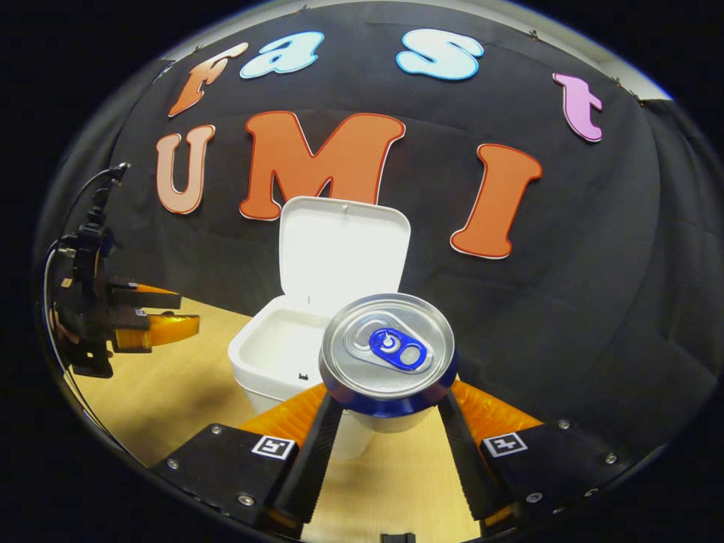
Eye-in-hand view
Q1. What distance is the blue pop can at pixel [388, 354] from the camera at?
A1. Roughly 85 mm.

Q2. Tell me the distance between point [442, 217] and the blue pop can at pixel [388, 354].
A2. Roughly 452 mm.

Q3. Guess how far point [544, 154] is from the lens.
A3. Roughly 327 mm.

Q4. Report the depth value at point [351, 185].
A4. Roughly 461 mm.

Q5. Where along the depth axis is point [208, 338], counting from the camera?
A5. Roughly 604 mm.

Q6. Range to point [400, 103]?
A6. Roughly 363 mm.

